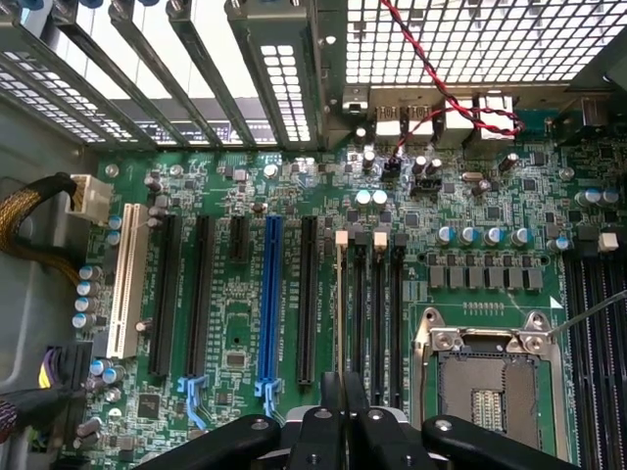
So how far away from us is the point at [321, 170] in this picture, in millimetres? Maybe 231 millimetres.
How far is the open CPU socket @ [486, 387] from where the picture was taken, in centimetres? Roughly 20.0 centimetres.
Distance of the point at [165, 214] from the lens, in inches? About 8.9 inches.
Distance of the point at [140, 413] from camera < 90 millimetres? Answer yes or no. no
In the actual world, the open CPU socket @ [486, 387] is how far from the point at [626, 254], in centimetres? I'd say 9.9 centimetres.
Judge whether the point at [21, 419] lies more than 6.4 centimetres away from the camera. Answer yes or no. yes
